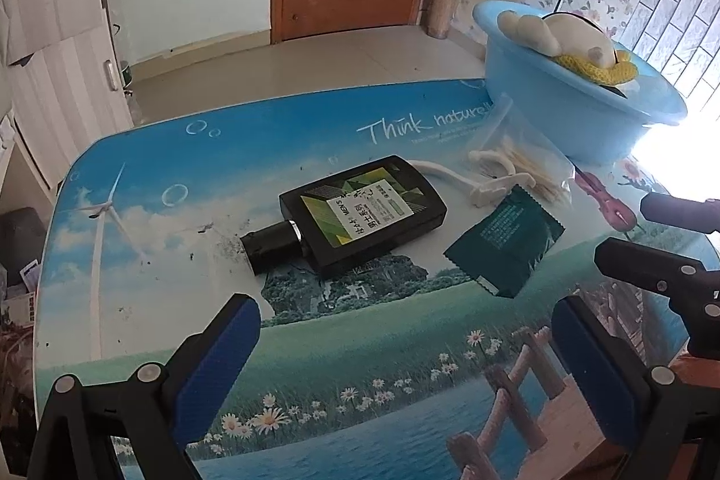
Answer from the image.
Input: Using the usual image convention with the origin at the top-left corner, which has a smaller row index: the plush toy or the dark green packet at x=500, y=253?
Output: the plush toy
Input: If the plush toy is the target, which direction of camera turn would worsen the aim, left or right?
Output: left
